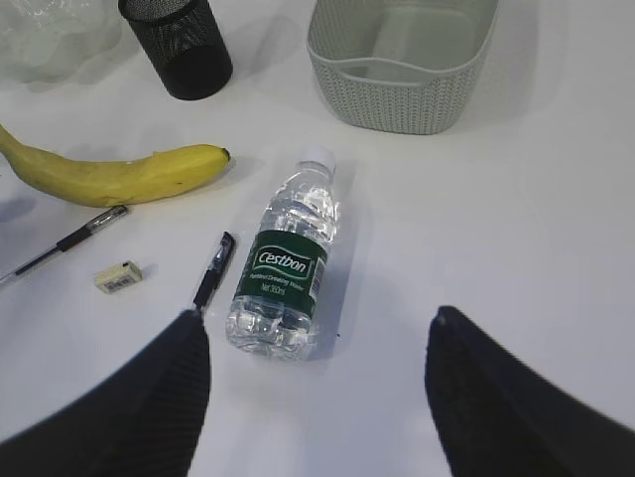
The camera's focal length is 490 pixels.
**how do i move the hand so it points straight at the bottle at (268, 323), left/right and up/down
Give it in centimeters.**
Left: 2.9 cm, then down: 12.9 cm

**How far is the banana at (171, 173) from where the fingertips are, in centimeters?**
35.1 cm

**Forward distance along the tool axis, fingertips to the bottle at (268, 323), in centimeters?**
17.5 cm

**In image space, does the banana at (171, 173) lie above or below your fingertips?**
Above

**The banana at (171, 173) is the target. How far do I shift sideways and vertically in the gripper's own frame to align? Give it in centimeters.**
Left: 12.3 cm, then down: 7.0 cm

